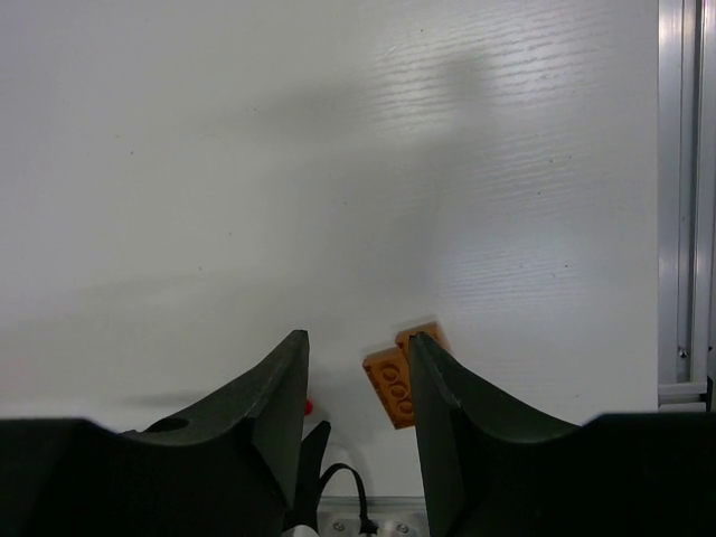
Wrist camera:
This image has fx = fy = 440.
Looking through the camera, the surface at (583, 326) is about 29.4cm away.
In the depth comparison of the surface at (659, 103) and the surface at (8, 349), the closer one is the surface at (659, 103).
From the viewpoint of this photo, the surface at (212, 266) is 33.4cm away.
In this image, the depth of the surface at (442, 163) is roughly 27.1cm.
